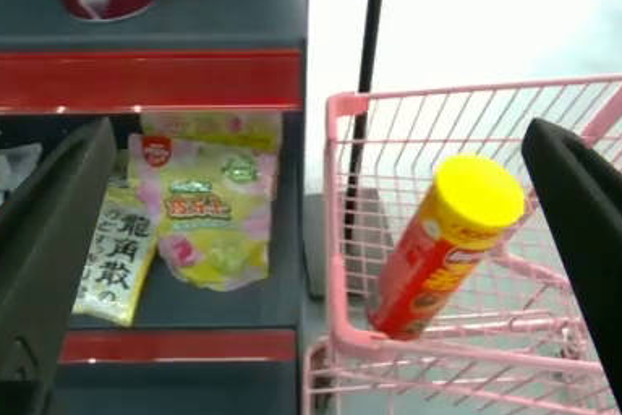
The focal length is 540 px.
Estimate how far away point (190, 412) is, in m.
0.964
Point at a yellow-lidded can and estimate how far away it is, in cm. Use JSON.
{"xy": [473, 205], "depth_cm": 39.4}
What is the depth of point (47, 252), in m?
0.089
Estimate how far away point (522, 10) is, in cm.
209.8
